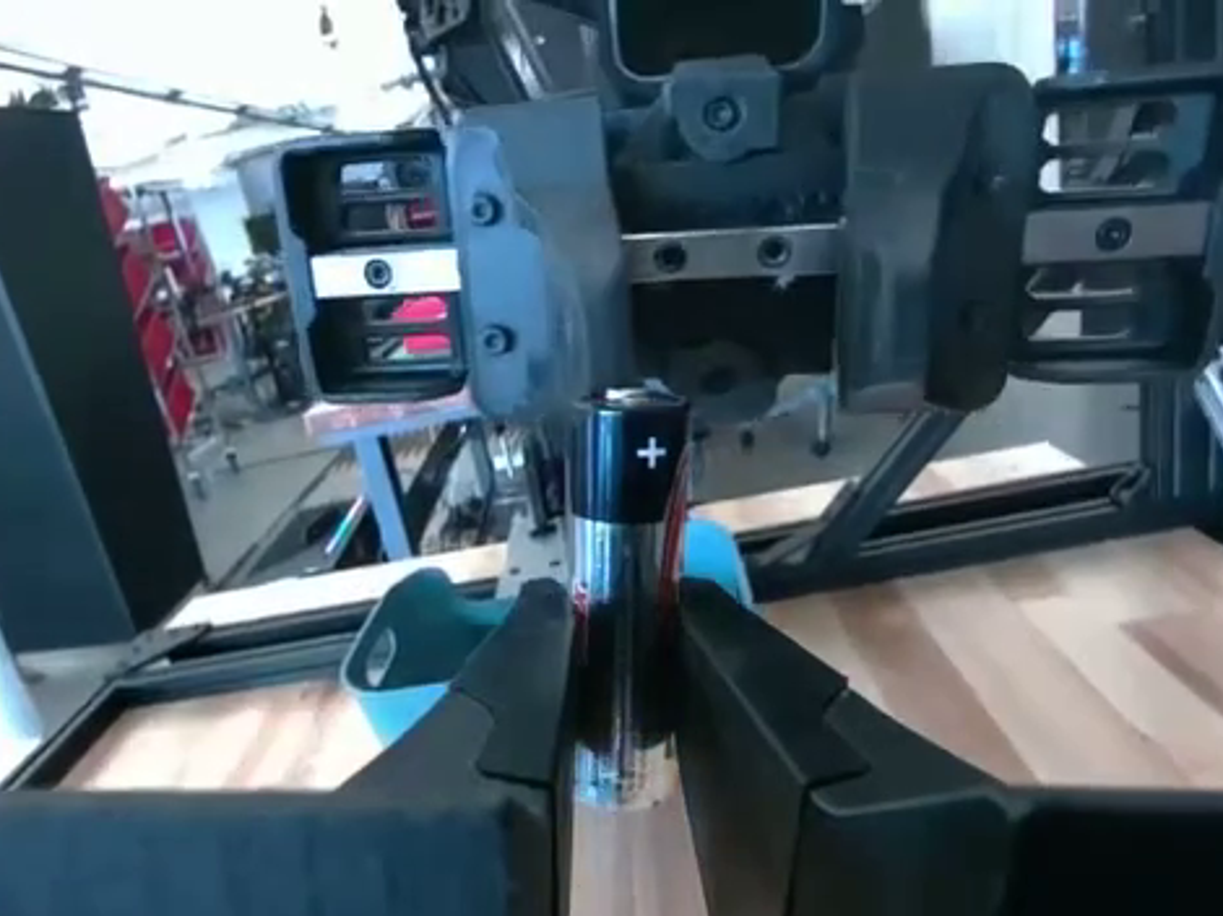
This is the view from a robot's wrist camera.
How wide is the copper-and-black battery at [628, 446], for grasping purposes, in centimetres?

1.2 centimetres

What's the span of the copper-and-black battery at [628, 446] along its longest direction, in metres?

0.051 metres

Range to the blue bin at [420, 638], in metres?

0.499 metres

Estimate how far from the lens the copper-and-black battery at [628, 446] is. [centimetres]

9.3 centimetres

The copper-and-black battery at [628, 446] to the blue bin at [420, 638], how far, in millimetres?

427 millimetres

